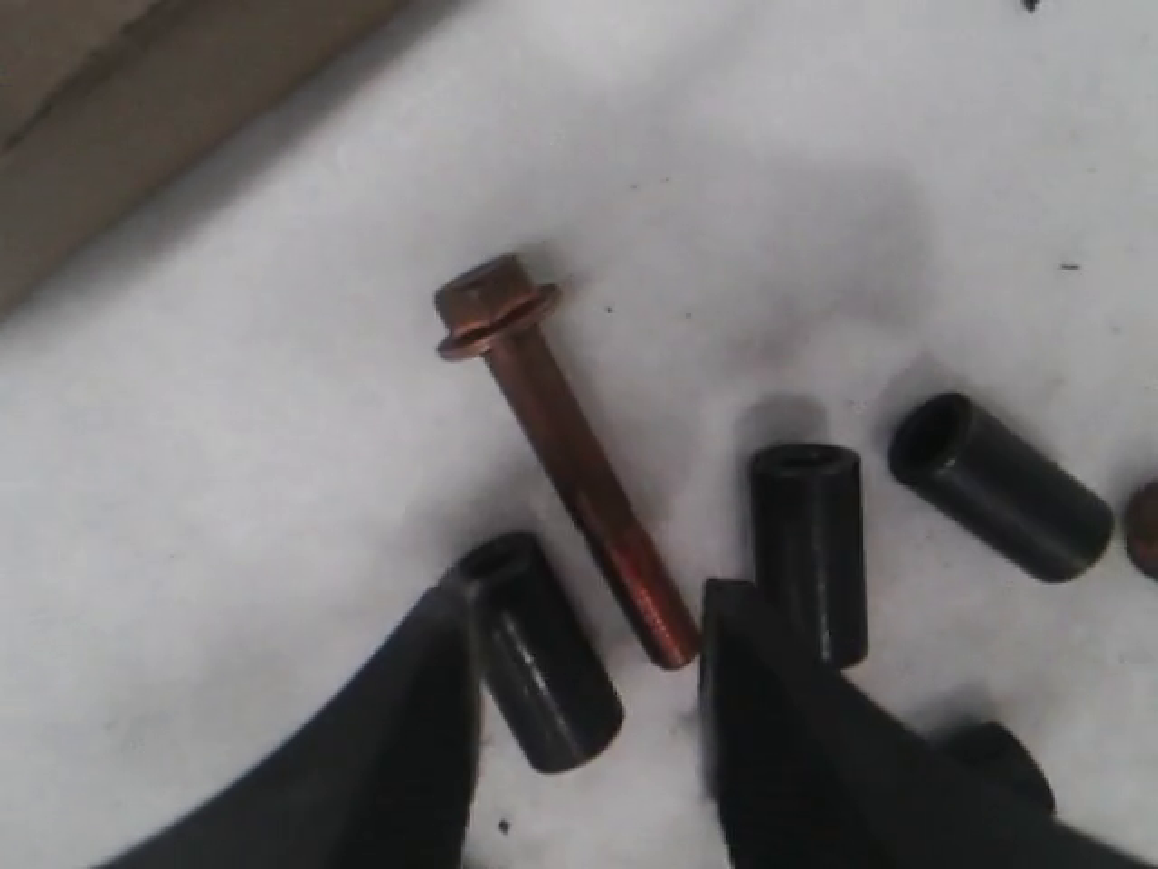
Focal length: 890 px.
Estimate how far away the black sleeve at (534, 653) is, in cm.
13.9
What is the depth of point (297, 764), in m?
0.075
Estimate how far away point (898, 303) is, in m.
0.150
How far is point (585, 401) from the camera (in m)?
0.143
